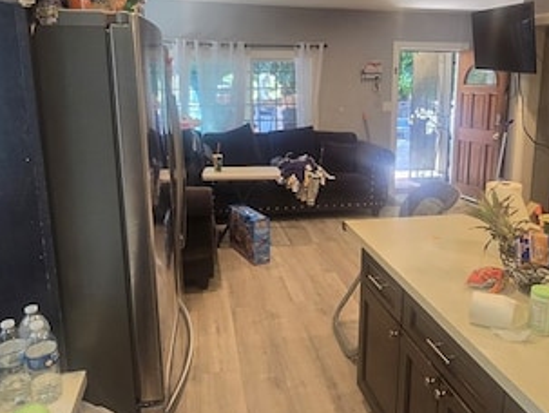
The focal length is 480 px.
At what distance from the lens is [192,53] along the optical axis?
5909 millimetres

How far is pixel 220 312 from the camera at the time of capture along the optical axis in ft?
11.0

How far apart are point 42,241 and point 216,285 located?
8.77 feet

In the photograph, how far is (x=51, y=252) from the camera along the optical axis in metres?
1.17

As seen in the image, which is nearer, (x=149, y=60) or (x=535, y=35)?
(x=149, y=60)

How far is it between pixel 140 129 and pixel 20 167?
27 centimetres

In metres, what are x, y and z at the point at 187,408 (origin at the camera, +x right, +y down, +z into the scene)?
(-0.41, 0.97, 2.42)

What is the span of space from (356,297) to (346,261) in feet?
2.24

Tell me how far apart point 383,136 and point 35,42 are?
5947 millimetres

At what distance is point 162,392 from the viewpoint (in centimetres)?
137

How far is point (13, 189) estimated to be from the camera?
1.12m

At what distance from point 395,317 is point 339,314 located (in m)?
1.34

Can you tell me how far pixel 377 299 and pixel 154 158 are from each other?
1.13m

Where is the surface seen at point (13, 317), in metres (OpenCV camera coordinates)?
(-0.62, 0.26, 1.20)

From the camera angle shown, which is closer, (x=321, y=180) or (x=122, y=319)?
(x=122, y=319)

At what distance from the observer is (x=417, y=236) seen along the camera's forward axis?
207 centimetres

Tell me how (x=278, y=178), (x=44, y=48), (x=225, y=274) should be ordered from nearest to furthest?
1. (x=44, y=48)
2. (x=225, y=274)
3. (x=278, y=178)

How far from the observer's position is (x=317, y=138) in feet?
19.7

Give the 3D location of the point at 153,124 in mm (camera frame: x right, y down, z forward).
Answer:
(-331, -233, 1337)

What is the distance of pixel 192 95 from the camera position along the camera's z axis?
6040 mm

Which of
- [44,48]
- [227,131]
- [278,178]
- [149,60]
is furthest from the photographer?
[227,131]

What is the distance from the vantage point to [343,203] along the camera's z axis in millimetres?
5444

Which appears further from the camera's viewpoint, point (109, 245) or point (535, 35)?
point (535, 35)
